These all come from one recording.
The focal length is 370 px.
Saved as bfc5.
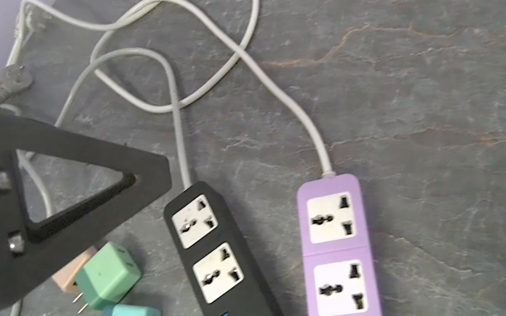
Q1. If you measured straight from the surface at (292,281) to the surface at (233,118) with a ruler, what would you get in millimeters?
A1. 171 millimetres

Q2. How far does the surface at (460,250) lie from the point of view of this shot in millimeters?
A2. 256 millimetres

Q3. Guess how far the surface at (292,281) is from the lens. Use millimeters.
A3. 293 millimetres

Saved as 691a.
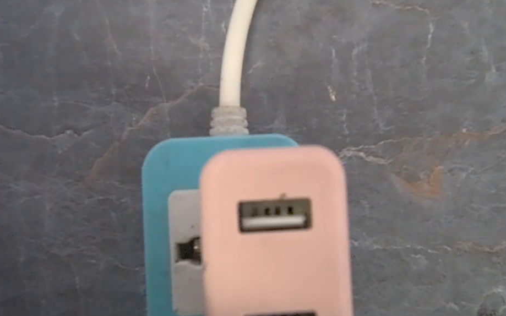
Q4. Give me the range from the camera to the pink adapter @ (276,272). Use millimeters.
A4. 60 millimetres

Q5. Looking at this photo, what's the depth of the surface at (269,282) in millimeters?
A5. 59 millimetres

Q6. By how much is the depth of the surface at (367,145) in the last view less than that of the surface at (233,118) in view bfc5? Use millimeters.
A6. 250 millimetres

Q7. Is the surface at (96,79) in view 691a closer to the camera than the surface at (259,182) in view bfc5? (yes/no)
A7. yes

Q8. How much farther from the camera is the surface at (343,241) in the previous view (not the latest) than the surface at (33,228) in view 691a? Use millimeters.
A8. 123 millimetres

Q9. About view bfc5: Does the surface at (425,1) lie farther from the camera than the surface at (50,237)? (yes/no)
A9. yes

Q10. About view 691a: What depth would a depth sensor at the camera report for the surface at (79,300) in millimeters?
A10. 134 millimetres

